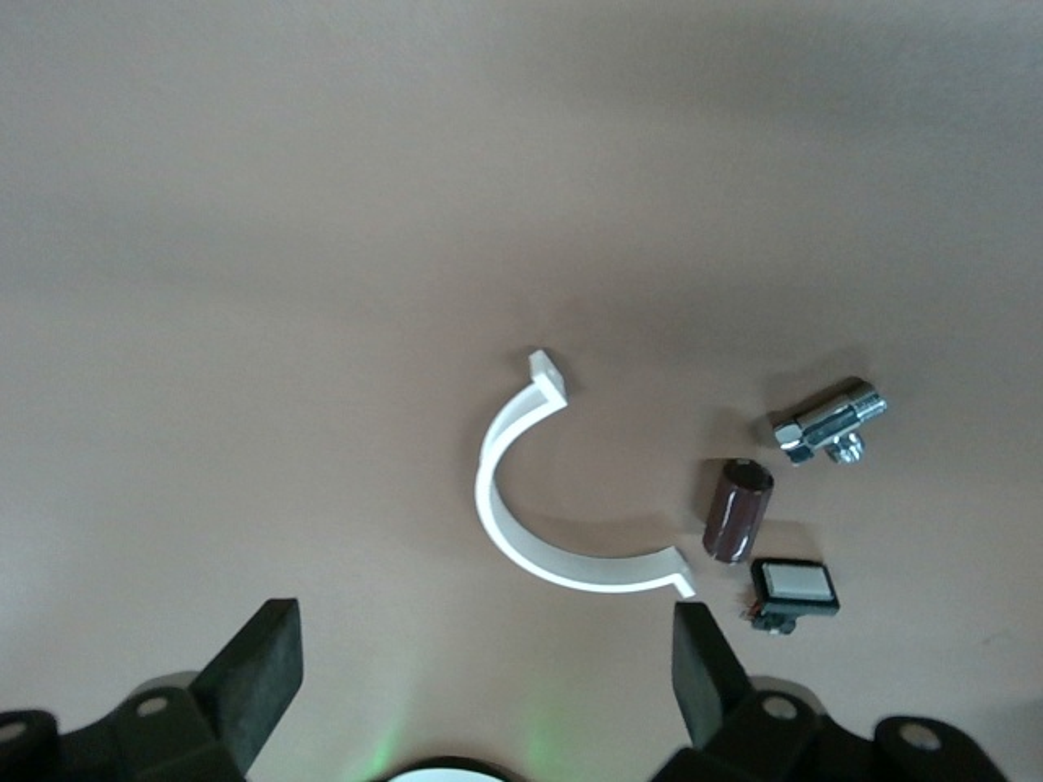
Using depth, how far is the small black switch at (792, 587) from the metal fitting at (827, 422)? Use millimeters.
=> Best guess: 128 millimeters.
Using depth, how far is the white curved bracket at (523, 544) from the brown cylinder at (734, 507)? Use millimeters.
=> Best guess: 133 millimeters.
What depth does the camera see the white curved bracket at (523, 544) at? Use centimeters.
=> It's 40.9 centimeters away.
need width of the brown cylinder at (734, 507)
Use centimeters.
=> It measures about 3.0 centimeters.
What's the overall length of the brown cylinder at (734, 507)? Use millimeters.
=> Roughly 67 millimeters at its longest.
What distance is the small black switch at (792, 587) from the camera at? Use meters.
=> About 0.410 meters.
